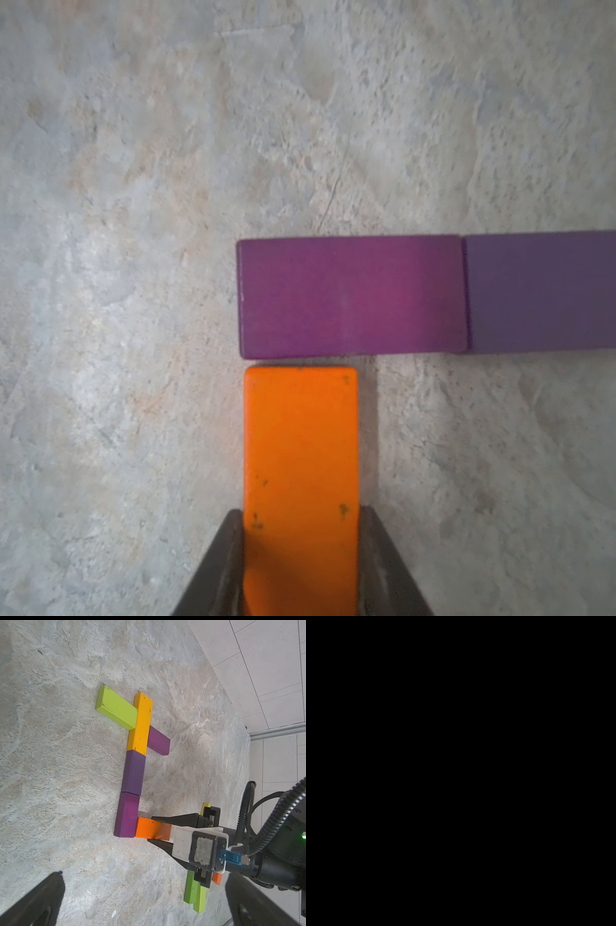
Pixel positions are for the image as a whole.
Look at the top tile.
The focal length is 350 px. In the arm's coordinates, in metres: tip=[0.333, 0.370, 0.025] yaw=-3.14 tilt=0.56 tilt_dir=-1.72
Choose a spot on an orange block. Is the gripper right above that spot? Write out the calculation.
Orange block: pixel (301, 453)
Where the gripper would land: (299, 523)
Error right in the image ≈ -0.001 m
Error up in the image ≈ 0.020 m
Image right, in the arm's axes = (cos(yaw), sin(yaw)) = (cos(-3.14), sin(-3.14)) = (-1.000, -0.002)
Image up, in the arm's axes = (-sin(yaw), cos(yaw)) = (0.002, -1.000)
Move = error right · image right + error up · image up = -0.001 · (-1.000, -0.002) + 0.020 · (0.002, -1.000) = (0.001, -0.020) m
Target = tip + move = (0.333, 0.370) + (0.001, -0.020) = (0.334, 0.350) m
Distance to move = √(0.001² + (-0.020)²) = 0.02002 m
Lined up (within 0.02 m)? 0.02002 ≥ 0.02, so no
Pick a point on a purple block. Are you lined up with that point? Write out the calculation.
Purple block: pixel (351, 296)
Where the gripper would land: (299, 523)
Error right in the image ≈ 0.013 m
Error up in the image ≈ 0.057 m
Image right, in the arm's axes = (cos(yaw), sin(yaw)) = (cos(-3.14), sin(-3.14)) = (-1.000, -0.002)
Image up, in the arm's axes = (-sin(yaw), cos(yaw)) = (0.002, -1.000)
Move = error right · image right + error up · image up = 0.013 · (-1.000, -0.002) + 0.057 · (0.002, -1.000) = (-0.013, -0.057) m
Target = tip + move = (0.333, 0.370) + (-0.013, -0.057) = (0.320, 0.313) m
Distance to move = √((-0.013)² + (-0.057)²) = 0.058 m
Lined up (within 0.02 m)? 0.058 ≥ 0.02, so no
